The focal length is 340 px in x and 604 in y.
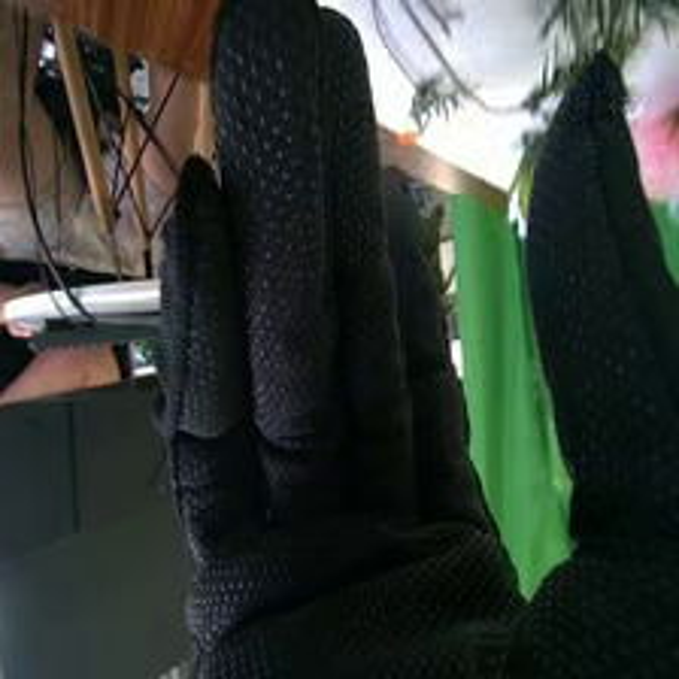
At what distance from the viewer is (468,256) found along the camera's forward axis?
1417 millimetres

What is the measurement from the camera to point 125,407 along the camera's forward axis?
69.8 centimetres

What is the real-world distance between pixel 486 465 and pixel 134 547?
1.248m

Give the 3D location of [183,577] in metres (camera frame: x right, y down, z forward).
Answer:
(-0.362, 0.306, 0.772)

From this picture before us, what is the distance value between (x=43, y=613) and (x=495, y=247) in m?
1.458

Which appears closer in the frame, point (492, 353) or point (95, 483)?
point (95, 483)

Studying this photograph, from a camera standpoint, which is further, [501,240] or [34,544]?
[501,240]

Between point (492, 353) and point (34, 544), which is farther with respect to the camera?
point (492, 353)

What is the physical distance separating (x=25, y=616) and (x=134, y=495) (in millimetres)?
190

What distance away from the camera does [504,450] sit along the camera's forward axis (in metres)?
1.366

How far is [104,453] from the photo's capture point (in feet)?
2.223

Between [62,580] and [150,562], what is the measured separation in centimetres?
14.6

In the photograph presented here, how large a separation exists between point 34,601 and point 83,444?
0.541 ft

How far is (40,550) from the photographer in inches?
24.24

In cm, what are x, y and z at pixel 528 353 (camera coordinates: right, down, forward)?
(69.8, 3.3, 127.8)

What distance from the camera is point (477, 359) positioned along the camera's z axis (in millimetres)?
1410

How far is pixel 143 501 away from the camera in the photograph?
0.719m

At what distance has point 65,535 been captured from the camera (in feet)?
2.097

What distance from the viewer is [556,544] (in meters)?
1.237

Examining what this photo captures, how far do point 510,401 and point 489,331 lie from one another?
0.569 feet

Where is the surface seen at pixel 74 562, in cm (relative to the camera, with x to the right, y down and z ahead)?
(-51.3, 24.2, 64.8)
